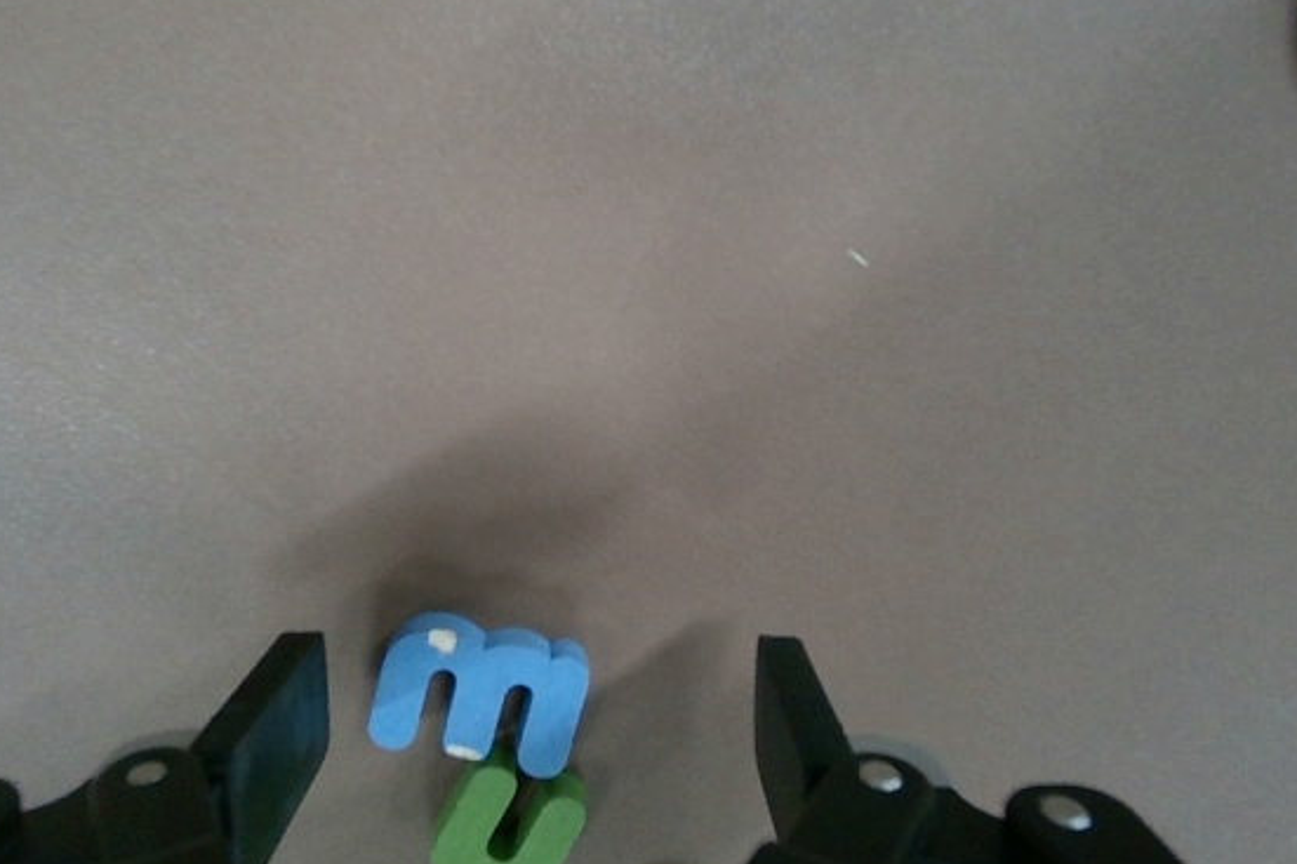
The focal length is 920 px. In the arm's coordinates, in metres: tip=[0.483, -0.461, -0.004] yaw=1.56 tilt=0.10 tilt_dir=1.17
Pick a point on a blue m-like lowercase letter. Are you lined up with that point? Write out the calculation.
Blue m-like lowercase letter: pixel (476, 686)
Where the gripper would land: (538, 701)
Error right in the image ≈ -0.011 m
Error up in the image ≈ 0.005 m
Image right, in the arm's axes = (cos(yaw), sin(yaw)) = (cos(1.56), sin(1.56)) = (0.011, 1.000)
Image up, in the arm's axes = (-sin(yaw), cos(yaw)) = (-1.000, 0.011)
Move = error right × image right + error up × image up = -0.011 × (0.011, 1.000) + 0.005 × (-1.000, 0.011) = (-0.005, -0.011) m
Target = tip + move = (0.483, -0.461) + (-0.005, -0.011) = (0.478, -0.472) m
Distance to move = √((-0.005)² + (-0.011)²) = 0.012 m
Lined up (within 0.02 m)? 0.012 < 0.02, so yes
